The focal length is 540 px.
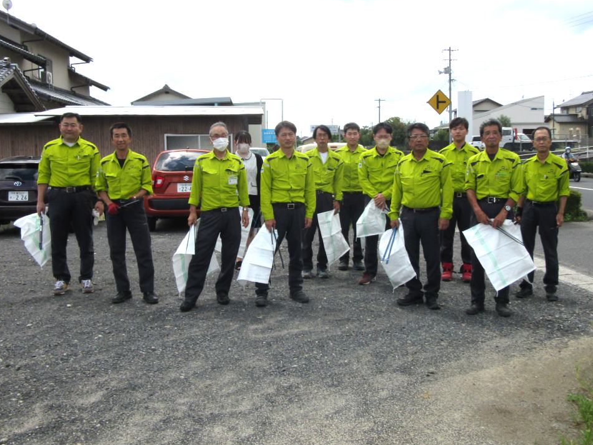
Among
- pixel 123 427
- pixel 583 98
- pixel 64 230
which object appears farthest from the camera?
pixel 583 98

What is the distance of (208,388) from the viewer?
371 cm

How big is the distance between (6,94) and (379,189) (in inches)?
641

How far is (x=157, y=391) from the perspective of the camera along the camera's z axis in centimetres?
369

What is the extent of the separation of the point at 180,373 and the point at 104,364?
64 centimetres

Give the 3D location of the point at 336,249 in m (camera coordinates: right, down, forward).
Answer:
(0.51, 0.34, 6.74)

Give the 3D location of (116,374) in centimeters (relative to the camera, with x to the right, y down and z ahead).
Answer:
(-129, 109, 397)

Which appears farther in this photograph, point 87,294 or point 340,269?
point 340,269

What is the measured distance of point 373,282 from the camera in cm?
651

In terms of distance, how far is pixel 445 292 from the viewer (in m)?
5.99

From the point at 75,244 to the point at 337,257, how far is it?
5228 millimetres

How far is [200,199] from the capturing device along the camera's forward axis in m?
5.58

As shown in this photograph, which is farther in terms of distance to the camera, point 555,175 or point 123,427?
point 555,175

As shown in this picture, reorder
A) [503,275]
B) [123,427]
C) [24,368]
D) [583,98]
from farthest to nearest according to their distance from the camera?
[583,98] > [503,275] > [24,368] > [123,427]

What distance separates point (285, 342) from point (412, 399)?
135 centimetres

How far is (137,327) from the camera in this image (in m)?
5.00

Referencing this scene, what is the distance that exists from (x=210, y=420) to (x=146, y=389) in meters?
0.66

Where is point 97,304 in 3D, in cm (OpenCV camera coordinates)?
(-209, 85, 579)

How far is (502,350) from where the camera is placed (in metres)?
4.25

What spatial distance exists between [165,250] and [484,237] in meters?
5.41

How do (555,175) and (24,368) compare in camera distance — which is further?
(555,175)

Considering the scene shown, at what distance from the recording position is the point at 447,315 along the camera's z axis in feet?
16.8

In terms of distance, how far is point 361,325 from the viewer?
4897 millimetres
